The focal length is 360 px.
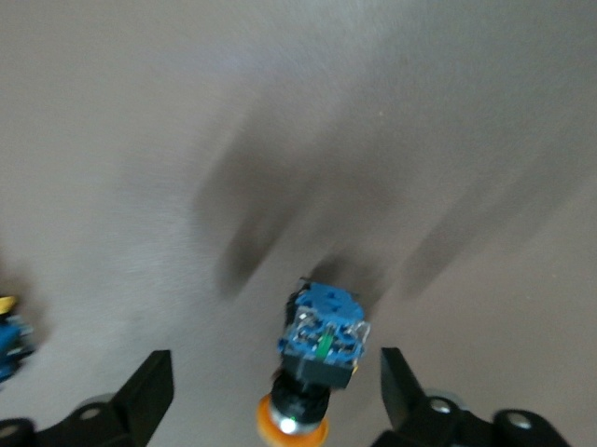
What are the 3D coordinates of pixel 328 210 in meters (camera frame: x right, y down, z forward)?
(0.013, -0.006, 0.166)

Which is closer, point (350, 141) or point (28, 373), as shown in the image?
point (350, 141)

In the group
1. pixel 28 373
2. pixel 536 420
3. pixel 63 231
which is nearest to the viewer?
pixel 536 420

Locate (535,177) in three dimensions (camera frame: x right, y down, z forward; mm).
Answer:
(104, -21, 159)

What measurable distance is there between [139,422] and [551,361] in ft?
0.668

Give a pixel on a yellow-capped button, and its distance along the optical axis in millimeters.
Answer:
(323, 339), 146 millimeters

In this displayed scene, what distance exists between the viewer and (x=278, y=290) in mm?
181

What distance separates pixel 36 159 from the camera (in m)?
0.160

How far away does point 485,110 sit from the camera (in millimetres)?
149

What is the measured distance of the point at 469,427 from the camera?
0.329 feet

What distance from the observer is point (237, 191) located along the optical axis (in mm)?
164

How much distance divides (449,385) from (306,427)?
0.299 feet

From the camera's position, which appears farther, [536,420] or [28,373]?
[28,373]

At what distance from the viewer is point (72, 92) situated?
0.492 ft

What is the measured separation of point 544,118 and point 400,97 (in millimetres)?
62

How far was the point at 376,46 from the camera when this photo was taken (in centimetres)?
14.2

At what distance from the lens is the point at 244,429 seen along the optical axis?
21.4 centimetres

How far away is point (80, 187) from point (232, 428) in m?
0.160
